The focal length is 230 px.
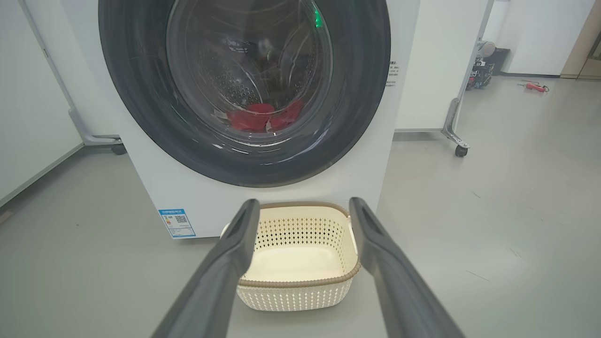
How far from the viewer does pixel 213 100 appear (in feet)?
1.68

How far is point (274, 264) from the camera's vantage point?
61.3 cm

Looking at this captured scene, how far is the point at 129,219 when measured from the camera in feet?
2.47

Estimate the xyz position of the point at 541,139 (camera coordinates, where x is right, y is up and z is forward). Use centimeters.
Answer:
(139.8, 25.3, 127.3)

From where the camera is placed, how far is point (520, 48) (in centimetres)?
240.7

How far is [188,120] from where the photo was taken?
1.470 ft

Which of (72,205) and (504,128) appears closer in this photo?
(72,205)

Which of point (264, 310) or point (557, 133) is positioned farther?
point (557, 133)

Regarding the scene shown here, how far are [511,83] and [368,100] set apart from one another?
3.19 m

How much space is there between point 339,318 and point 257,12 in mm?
641

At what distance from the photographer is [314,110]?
0.47 metres

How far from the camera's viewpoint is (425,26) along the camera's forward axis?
903 millimetres

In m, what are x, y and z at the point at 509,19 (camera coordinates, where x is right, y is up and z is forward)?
(2.355, 1.846, 2.432)

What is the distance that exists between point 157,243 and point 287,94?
56.9 cm

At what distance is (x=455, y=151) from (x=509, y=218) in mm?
478

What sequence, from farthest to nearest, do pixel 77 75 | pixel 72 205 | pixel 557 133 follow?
pixel 557 133
pixel 77 75
pixel 72 205

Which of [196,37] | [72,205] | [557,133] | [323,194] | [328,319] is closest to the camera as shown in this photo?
[196,37]

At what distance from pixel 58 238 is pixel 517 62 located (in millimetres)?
4034

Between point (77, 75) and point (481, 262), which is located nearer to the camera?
point (481, 262)

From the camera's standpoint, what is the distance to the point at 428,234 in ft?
2.30

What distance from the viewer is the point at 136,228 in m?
0.72

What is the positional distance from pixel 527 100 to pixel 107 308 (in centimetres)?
300.5

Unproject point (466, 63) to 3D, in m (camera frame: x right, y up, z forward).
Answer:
(0.741, 0.538, 1.000)
